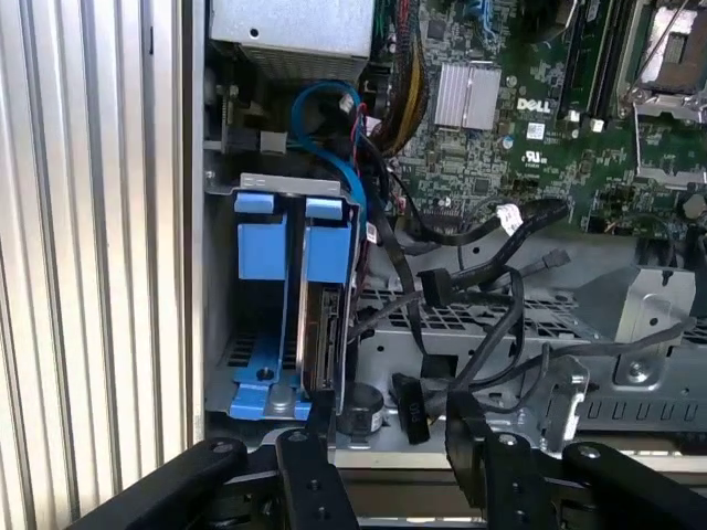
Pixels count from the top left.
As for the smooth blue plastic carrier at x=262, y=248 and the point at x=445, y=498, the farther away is the point at x=445, y=498.
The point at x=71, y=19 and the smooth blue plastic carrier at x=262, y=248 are 24.9 cm apart.
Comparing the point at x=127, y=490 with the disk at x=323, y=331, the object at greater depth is the disk at x=323, y=331.
